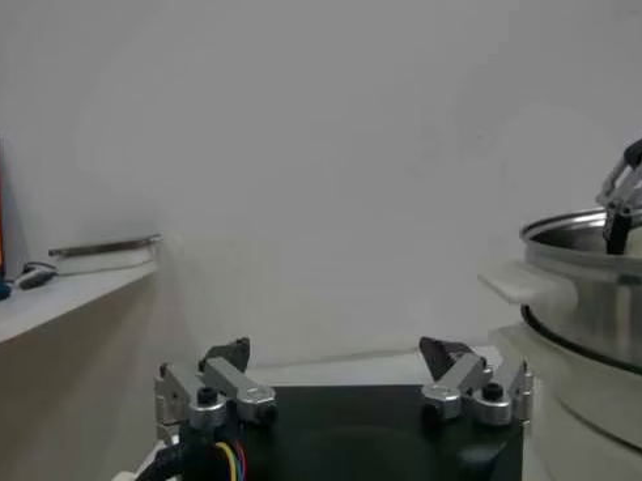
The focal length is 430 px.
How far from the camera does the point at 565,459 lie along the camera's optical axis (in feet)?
1.012

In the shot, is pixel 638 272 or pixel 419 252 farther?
pixel 419 252

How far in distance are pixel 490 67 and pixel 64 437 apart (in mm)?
951

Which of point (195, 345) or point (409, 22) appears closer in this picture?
point (409, 22)

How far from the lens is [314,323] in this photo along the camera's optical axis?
0.702 meters

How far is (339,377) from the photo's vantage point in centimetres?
64.2

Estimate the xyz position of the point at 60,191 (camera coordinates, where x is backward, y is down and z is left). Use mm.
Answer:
(-705, -82, 434)

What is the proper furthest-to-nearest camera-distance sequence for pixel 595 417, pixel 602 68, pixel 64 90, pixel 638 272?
pixel 64 90 → pixel 602 68 → pixel 595 417 → pixel 638 272

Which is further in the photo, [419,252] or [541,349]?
[419,252]

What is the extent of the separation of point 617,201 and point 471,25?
0.368 m

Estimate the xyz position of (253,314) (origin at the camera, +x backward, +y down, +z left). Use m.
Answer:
(-0.708, 0.122, 0.113)

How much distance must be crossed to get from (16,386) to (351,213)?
68.0cm

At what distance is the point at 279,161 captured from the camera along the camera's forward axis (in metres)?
0.668

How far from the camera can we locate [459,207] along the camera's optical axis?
65.5 cm

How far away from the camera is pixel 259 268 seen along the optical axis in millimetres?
696

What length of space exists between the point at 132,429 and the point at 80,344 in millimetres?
178

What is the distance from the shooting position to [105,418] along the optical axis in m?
0.757

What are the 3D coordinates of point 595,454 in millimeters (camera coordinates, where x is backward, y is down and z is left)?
(-285, 142, -183)

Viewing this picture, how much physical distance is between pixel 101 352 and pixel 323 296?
40.5 cm

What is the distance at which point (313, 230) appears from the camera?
679 mm

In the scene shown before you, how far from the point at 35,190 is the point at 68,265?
6.81 inches

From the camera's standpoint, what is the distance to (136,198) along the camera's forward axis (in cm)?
69.5

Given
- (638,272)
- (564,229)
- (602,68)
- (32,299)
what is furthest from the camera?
(602,68)
